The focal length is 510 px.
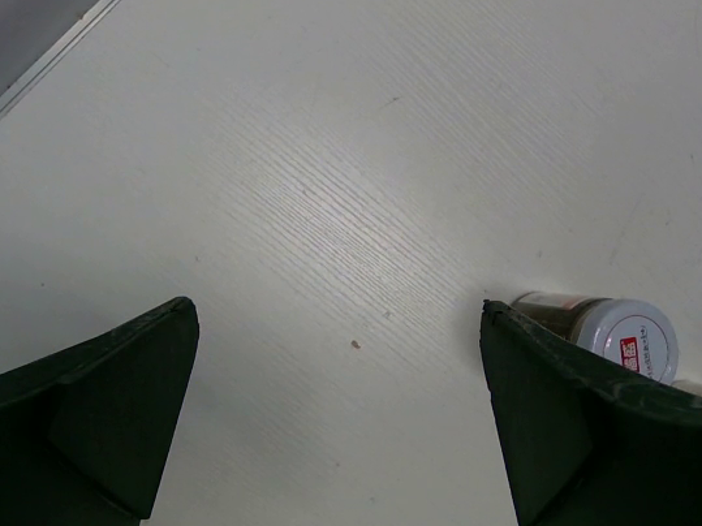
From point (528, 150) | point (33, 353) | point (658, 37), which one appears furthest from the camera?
point (658, 37)

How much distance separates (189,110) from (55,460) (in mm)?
273

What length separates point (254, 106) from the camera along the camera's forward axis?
32.8 centimetres

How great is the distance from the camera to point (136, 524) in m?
0.112

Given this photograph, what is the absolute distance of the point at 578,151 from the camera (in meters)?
0.386

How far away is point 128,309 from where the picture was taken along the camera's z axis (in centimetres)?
30.8

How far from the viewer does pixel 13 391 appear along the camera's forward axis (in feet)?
0.264

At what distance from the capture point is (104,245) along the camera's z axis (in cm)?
30.5

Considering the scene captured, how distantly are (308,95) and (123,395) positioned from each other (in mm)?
270

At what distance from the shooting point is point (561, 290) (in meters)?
0.380

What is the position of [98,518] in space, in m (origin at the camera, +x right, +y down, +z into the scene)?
(-0.047, 0.048, 0.096)

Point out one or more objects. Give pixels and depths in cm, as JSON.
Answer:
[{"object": "small jar", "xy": [619, 335], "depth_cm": 28.0}]

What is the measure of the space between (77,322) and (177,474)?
0.361 feet

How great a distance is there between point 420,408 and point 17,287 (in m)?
0.261

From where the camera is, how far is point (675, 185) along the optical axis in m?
0.407

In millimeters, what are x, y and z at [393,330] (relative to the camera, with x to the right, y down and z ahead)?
(29, 45, 348)

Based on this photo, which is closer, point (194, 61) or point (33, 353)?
point (33, 353)

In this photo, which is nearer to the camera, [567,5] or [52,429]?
[52,429]
